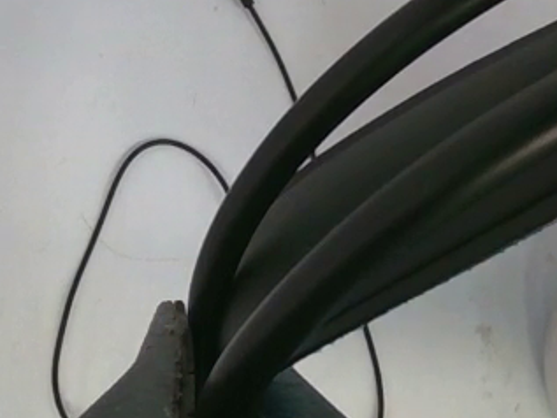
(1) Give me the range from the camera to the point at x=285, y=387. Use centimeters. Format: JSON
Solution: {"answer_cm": 9.9}
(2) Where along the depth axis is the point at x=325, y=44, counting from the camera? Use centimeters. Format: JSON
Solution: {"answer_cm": 53.3}
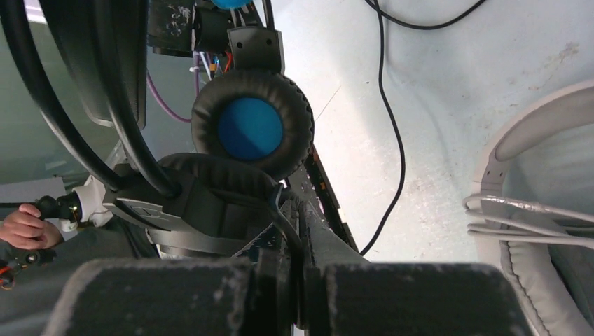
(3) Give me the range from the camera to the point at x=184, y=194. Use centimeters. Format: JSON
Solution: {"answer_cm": 13.2}
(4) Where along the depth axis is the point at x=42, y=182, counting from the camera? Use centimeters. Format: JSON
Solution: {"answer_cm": 179.1}
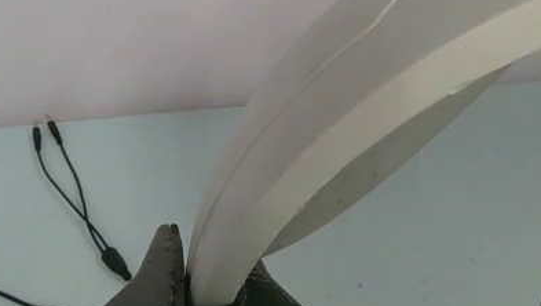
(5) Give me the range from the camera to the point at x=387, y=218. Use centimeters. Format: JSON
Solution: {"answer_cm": 55.6}
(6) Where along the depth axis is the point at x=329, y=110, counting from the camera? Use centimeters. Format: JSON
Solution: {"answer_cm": 8.5}
